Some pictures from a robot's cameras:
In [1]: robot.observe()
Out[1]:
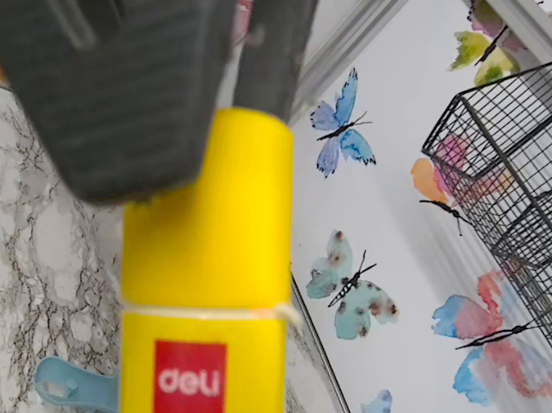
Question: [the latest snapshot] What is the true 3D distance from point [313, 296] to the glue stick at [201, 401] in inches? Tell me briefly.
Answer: Best guess: 29.3 inches.

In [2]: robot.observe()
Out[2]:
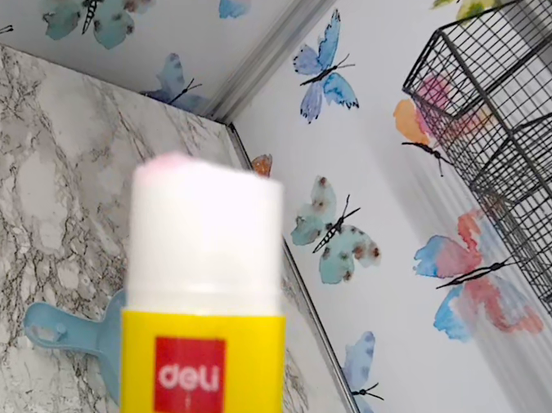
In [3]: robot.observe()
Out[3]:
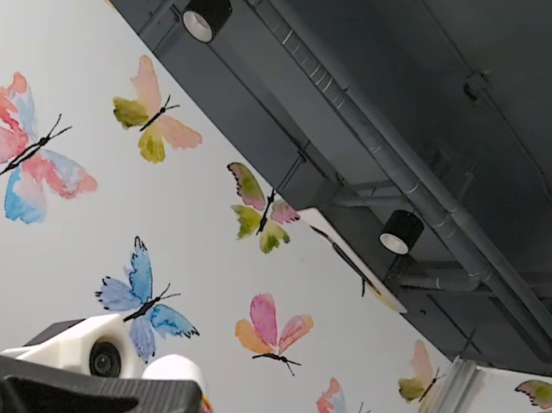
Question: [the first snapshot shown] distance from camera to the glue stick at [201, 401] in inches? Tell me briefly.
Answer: Looks like 2.4 inches.

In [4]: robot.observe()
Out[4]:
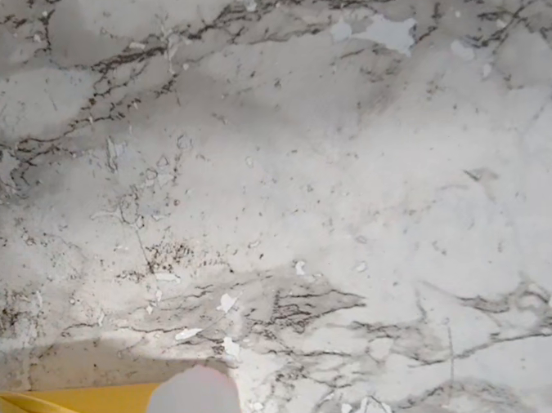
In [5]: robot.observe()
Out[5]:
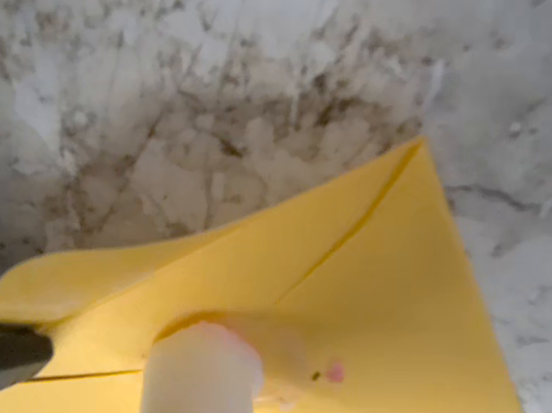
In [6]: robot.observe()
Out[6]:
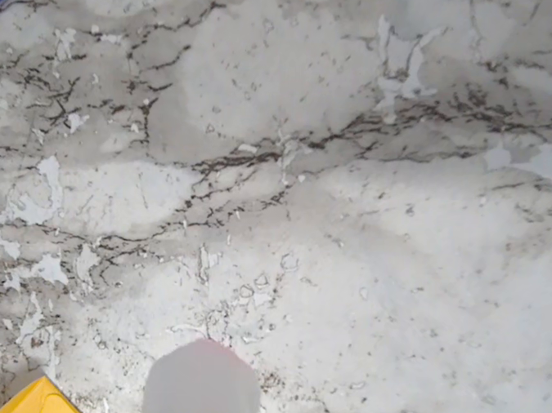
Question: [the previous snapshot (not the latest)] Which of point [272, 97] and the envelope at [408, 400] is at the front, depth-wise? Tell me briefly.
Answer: Should be point [272, 97].

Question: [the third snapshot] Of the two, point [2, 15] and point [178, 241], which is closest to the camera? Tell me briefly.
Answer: It's point [2, 15].

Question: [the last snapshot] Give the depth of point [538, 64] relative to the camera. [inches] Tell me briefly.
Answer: It's 7.9 inches away.

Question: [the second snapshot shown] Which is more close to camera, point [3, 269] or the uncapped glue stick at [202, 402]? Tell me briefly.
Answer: The uncapped glue stick at [202, 402], I think.

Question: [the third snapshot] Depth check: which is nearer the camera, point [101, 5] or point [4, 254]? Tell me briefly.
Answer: Point [4, 254].

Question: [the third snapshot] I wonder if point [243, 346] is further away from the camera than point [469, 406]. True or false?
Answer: False

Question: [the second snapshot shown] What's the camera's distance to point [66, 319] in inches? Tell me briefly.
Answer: Its depth is about 16.2 inches.

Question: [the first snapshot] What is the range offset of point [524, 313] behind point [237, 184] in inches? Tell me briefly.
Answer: Something like 21.9 inches.

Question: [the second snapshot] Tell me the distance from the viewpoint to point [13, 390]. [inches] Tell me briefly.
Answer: The depth is 14.8 inches.

